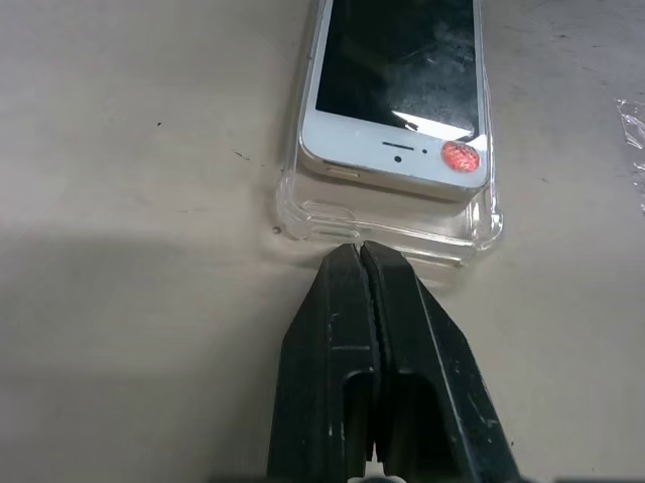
the small red round sticker seen at (461,155) depth value (cm) ... 11.4
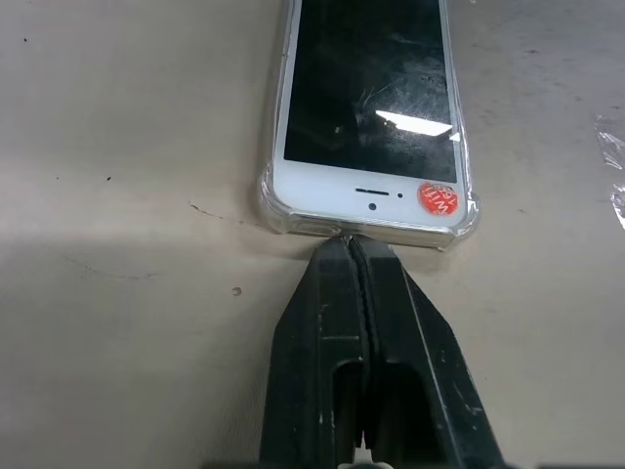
the small red sticker seen at (439,198) depth value (cm) ... 10.7
